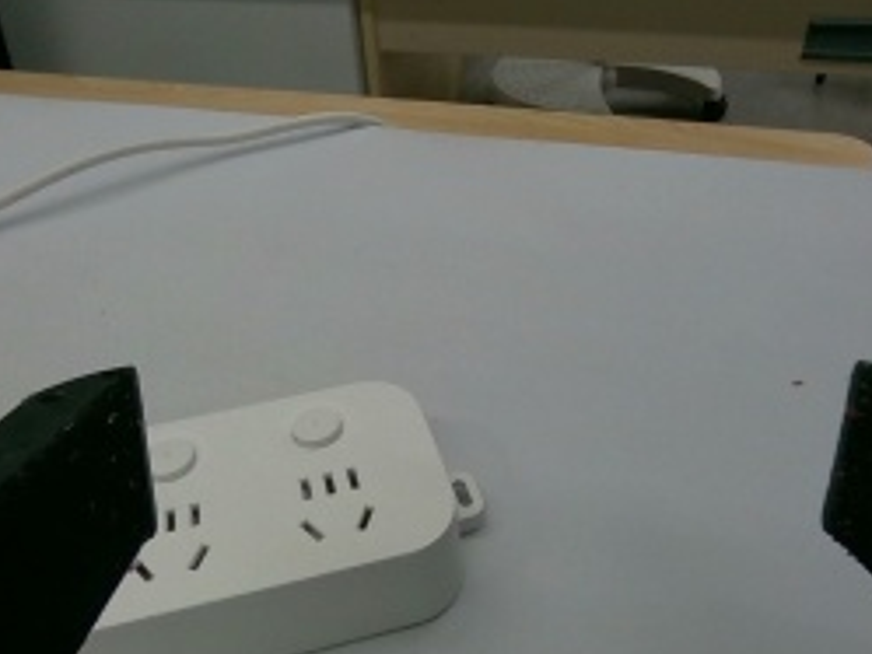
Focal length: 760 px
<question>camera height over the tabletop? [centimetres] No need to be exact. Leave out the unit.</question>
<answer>18</answer>
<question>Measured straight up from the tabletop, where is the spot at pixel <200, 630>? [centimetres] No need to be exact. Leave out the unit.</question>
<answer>2</answer>
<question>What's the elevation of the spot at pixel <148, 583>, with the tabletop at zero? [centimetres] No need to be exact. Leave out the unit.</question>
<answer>3</answer>
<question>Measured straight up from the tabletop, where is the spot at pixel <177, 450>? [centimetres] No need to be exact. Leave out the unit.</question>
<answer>3</answer>
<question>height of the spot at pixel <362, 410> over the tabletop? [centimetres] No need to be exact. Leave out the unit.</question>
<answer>3</answer>
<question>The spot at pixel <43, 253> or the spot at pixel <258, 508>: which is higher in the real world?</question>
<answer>spot at pixel <258, 508></answer>
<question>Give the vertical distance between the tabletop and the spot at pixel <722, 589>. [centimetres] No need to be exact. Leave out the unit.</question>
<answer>0</answer>
